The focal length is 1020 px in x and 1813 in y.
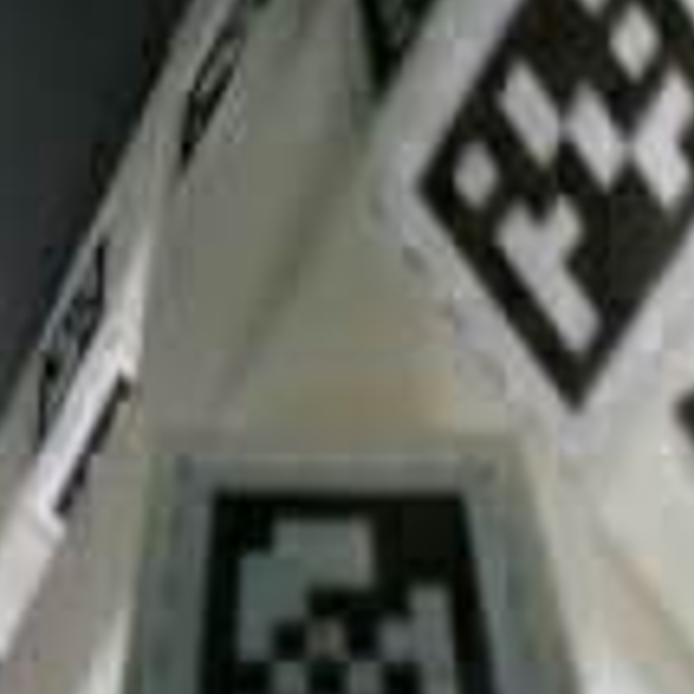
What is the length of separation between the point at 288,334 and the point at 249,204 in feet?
0.070

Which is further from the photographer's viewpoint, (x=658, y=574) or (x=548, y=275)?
(x=658, y=574)

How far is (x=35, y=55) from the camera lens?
0.213m

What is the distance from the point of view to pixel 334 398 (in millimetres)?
104

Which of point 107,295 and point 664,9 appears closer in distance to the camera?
point 664,9

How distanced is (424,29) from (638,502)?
4.5 cm

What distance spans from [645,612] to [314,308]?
4.8 centimetres

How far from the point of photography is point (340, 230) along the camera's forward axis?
0.326 feet

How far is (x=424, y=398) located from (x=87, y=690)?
0.040 meters

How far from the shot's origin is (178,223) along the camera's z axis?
0.508ft

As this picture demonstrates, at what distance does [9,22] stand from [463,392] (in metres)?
0.140

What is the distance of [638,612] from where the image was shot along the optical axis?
122 millimetres

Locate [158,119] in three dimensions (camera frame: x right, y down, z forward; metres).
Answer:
(-0.038, -0.026, 0.204)

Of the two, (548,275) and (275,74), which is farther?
(275,74)

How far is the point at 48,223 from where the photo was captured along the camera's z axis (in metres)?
0.223

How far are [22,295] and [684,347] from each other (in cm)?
16.2

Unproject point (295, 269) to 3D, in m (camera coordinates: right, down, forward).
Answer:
(-0.005, -0.004, 0.103)

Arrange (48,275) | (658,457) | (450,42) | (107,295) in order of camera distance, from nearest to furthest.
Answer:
(450,42)
(658,457)
(107,295)
(48,275)

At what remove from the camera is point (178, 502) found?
82mm

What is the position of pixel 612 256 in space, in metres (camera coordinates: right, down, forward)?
(0.026, -0.005, 0.102)

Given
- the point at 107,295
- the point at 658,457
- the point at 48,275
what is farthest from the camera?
the point at 48,275

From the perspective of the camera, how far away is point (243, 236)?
118 mm

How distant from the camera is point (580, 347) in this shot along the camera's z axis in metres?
0.104
